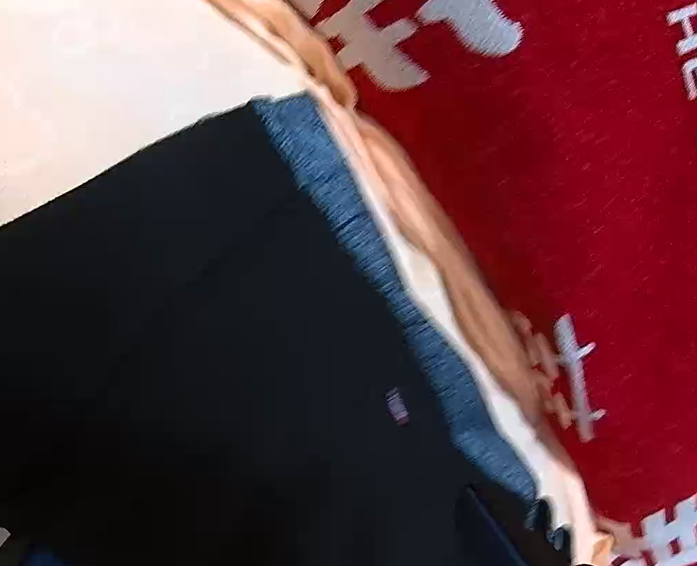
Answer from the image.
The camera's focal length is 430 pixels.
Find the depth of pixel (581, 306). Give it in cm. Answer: It's 28.8 centimeters away.
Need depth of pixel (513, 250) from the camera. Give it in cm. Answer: Its depth is about 28.0 centimeters.
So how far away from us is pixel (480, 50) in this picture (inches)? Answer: Somewhere near 8.5 inches.
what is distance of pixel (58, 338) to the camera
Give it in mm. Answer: 104 millimeters, roughly.
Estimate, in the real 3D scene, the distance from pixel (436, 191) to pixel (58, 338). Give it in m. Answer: I get 0.238 meters.
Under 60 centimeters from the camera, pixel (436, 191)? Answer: yes
